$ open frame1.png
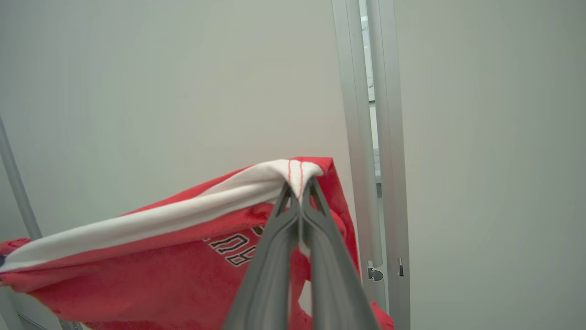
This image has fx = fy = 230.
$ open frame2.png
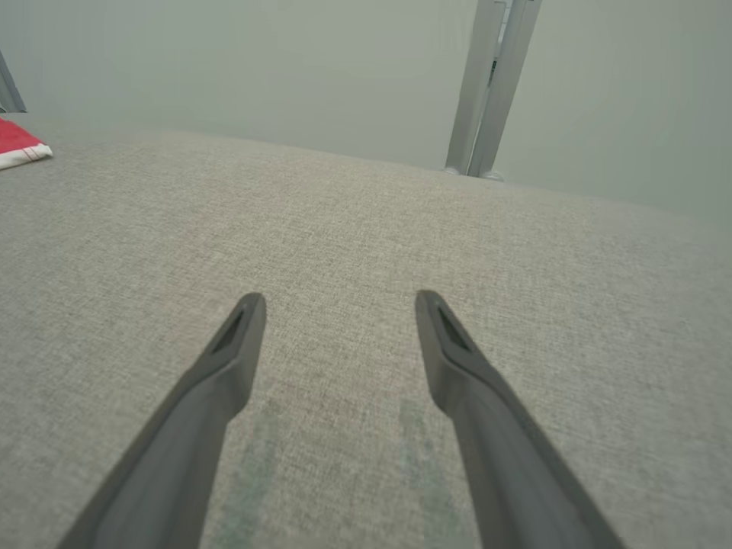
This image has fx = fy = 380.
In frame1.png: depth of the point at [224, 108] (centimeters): 39
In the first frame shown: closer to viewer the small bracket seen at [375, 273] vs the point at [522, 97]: point at [522, 97]
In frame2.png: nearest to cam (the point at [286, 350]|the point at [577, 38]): point at [286, 350]
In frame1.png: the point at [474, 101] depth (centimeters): 30
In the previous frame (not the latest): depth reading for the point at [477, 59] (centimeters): 29
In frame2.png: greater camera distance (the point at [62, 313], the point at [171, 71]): point at [171, 71]
